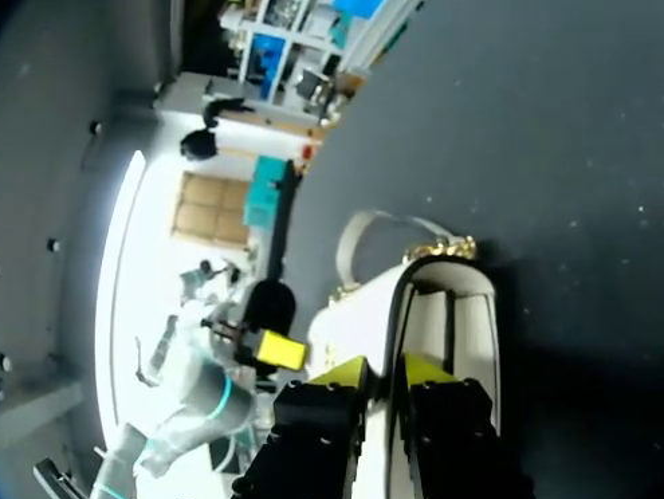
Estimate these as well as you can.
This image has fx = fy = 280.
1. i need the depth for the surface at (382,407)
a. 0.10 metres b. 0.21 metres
a.
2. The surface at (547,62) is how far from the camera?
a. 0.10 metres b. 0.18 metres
a.
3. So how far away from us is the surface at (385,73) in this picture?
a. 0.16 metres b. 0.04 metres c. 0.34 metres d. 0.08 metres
c.
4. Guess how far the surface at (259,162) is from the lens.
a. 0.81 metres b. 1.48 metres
b.
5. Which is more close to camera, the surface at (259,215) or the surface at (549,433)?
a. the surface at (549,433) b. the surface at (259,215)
a.
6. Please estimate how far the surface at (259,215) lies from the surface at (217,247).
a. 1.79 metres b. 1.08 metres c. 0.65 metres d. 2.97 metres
a.
